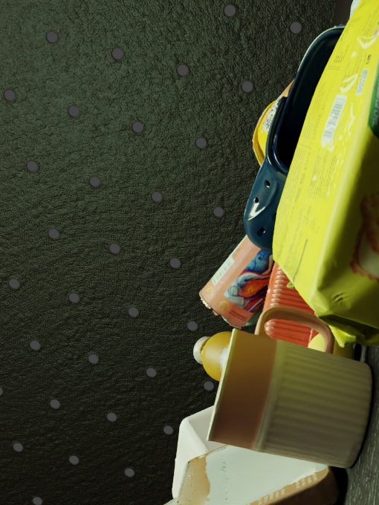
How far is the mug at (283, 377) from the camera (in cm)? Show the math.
Opposite edges: (207, 372), (372, 373)
Physical size ≈ 12.4 cm
Apparent size = sqrt((372 - 207)^2 + (373 - 372)^2) = 165 px
Focal length ≈ 680 px
Depth = focal length * physical size / apparent size = 680 * 12.4 / 165 = 51.1 cm
